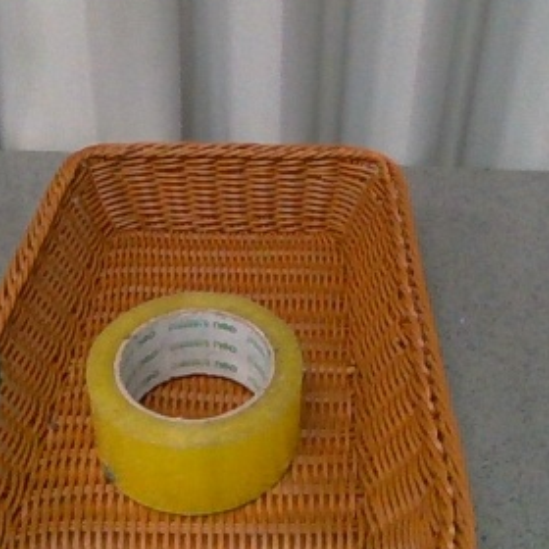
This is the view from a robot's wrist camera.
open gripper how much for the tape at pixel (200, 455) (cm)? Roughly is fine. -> I'd say 10 centimeters.
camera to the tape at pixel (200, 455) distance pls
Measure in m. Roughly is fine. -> I'd say 0.36 meters.
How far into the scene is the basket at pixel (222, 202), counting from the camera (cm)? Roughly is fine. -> I'd say 59 centimeters.
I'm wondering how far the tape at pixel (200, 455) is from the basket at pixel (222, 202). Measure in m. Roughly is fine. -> Best guess: 0.26 meters.
